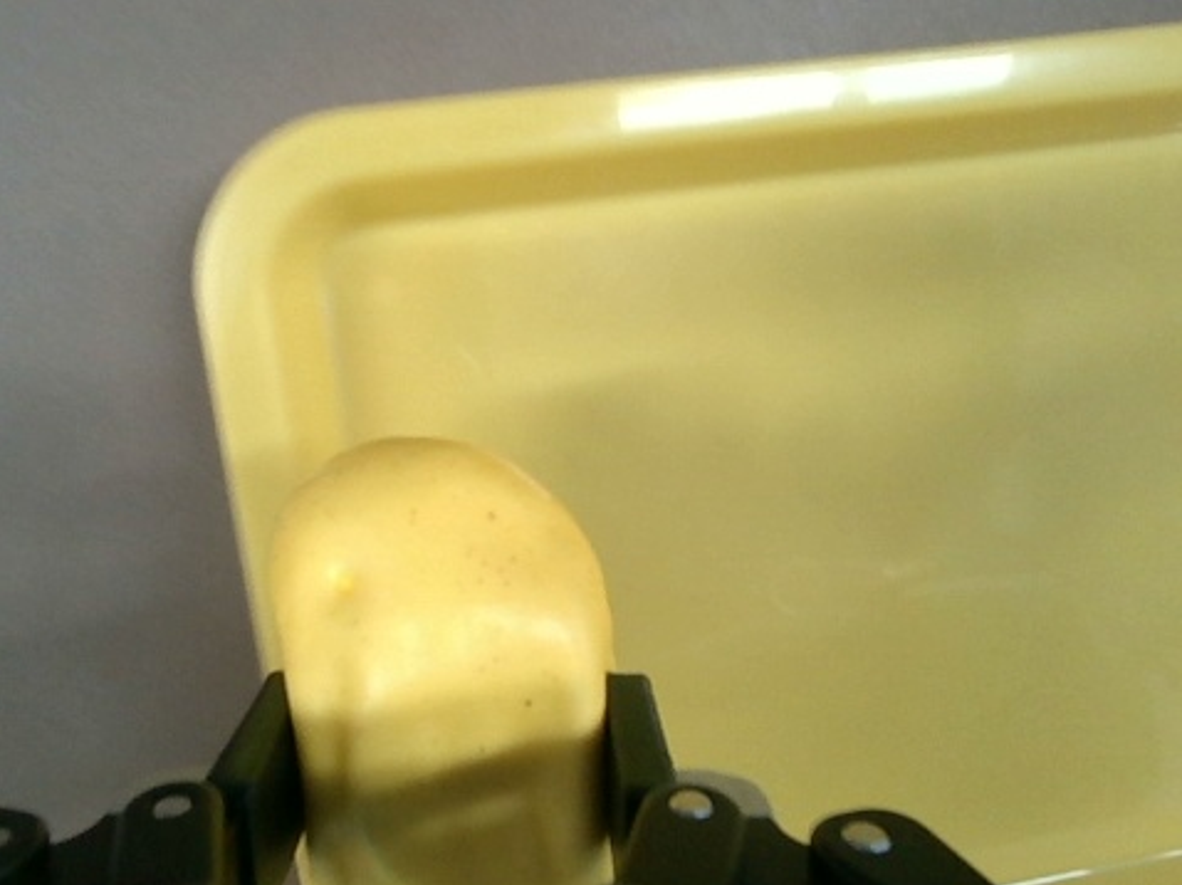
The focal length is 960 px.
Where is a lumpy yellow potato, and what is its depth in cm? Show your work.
Pixel: (438, 589)
Edge pixels: (296, 724), (601, 701)
Size in pixels = √((601 − 296)² + (724 − 701)²) = 306 px
Physical size ≈ 4.5 cm
Depth = focal length × physical size / size in pixels = 960 × 4.5 / 306 = 14.1 cm
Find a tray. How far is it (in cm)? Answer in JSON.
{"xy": [893, 357], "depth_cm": 25.4}
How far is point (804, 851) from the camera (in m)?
0.11
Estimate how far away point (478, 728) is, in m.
0.14
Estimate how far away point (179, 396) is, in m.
0.24
